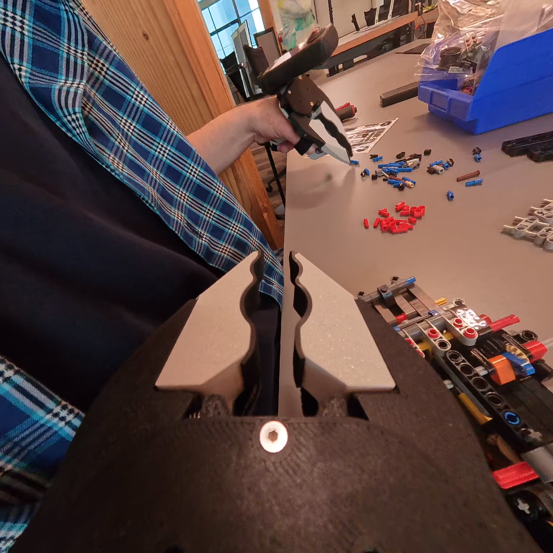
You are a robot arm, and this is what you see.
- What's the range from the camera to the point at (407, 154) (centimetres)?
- About 39 centimetres.
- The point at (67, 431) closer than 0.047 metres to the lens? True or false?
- False.
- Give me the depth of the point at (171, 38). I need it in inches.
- About 18 inches.
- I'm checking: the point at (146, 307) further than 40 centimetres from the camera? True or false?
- False.
